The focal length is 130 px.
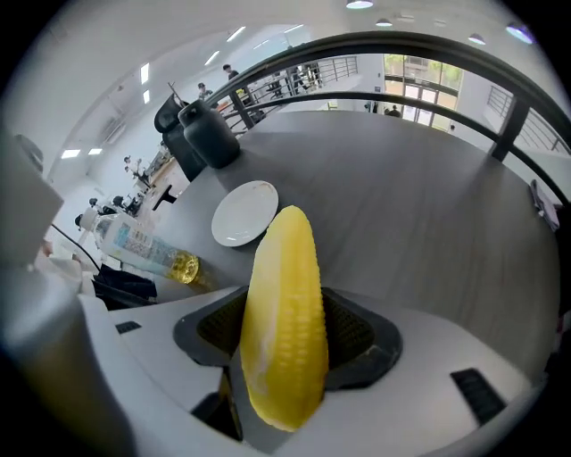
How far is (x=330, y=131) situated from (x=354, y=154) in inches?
4.89

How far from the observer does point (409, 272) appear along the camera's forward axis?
126 millimetres

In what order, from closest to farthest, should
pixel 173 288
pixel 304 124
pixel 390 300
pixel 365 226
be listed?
pixel 390 300, pixel 365 226, pixel 173 288, pixel 304 124

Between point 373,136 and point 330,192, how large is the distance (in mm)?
204

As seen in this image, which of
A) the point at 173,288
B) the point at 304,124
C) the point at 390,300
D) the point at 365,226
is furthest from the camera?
the point at 304,124

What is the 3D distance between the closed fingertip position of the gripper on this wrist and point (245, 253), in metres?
0.12

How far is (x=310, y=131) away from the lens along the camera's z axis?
1.078 feet

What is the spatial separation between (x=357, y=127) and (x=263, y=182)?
0.29 m

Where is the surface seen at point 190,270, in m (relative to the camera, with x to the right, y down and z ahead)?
(-0.180, 0.081, 0.215)

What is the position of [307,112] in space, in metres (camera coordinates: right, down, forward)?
(0.074, -0.417, 0.405)

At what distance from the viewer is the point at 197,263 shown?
0.747 feet

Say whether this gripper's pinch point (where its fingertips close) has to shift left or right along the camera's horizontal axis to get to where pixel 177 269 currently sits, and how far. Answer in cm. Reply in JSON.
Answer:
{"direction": "left", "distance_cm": 18.4}

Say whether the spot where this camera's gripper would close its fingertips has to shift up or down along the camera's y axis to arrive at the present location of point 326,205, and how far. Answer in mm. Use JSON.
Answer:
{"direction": "up", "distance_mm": 87}

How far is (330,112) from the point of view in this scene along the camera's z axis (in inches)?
14.12

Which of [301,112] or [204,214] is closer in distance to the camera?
[204,214]

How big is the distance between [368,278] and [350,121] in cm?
40.0

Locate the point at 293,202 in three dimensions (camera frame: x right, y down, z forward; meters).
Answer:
(0.010, -0.043, 0.229)

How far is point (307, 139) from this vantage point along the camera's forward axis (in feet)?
1.02

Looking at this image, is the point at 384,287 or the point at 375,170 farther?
the point at 375,170

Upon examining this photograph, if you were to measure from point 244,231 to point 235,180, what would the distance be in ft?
0.55

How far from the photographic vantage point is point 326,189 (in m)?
0.22

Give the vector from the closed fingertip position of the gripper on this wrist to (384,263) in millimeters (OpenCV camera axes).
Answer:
(127, -8, 35)

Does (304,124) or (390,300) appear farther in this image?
(304,124)

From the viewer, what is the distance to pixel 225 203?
0.28 m

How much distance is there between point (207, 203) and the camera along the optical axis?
1.060 ft

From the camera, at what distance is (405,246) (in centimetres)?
14.0

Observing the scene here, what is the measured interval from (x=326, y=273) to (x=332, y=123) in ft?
1.30
